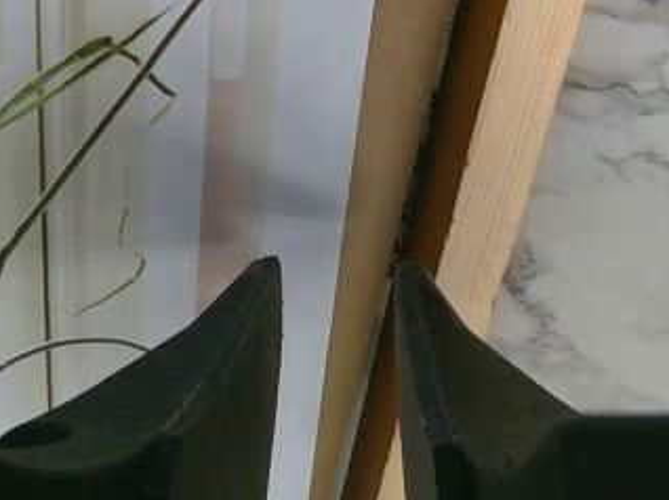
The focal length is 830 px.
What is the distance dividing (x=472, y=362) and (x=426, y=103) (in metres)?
0.073

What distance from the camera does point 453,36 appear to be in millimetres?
153

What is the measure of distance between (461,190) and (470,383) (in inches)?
2.88

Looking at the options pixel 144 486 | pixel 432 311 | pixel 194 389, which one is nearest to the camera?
pixel 144 486

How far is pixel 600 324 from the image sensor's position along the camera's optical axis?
0.663 ft

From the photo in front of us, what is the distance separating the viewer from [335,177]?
161 millimetres

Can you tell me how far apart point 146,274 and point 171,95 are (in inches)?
1.44

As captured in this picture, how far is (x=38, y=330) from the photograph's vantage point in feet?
0.536

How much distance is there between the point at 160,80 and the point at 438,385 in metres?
0.080

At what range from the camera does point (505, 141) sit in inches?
6.18

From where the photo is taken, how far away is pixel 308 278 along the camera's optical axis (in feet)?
0.563

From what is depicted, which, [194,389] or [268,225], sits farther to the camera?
[268,225]

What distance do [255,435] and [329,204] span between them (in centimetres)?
5.7

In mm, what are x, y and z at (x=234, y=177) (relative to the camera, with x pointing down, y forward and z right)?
(-14, 156, -19)

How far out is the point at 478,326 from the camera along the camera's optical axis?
17.8 cm

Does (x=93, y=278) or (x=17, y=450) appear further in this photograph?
(x=93, y=278)

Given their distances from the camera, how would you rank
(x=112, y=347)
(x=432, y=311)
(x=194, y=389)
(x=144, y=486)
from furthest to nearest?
1. (x=112, y=347)
2. (x=432, y=311)
3. (x=194, y=389)
4. (x=144, y=486)

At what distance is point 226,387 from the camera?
0.096 metres

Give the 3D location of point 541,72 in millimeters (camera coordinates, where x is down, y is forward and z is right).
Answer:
(-33, 151, 39)

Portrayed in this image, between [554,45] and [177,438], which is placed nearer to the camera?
[177,438]

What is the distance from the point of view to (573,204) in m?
0.181

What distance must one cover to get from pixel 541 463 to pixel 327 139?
0.121 m

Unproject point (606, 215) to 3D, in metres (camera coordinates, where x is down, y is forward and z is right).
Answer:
(-0.008, 0.185, 0.062)
